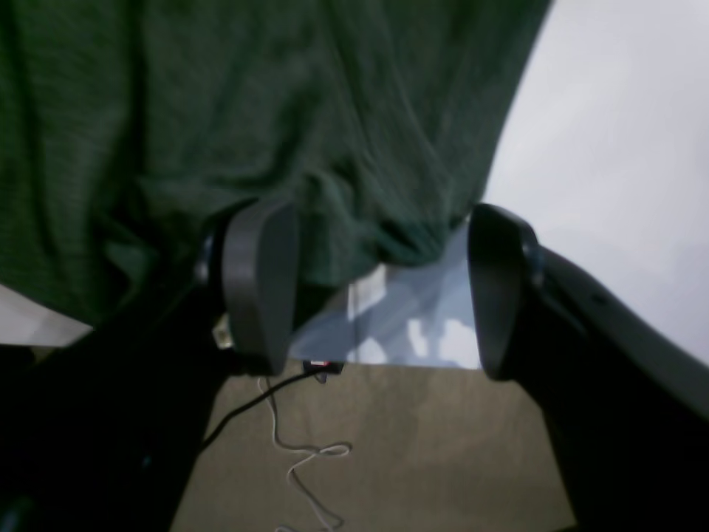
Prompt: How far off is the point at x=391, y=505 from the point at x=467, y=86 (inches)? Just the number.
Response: 50.4

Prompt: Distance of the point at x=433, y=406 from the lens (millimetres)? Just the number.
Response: 1062

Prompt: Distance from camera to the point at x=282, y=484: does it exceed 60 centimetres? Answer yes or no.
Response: yes

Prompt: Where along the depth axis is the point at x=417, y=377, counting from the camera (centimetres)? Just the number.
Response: 104.5

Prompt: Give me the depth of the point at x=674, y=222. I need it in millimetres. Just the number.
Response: 157

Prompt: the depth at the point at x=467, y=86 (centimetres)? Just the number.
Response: 15.4

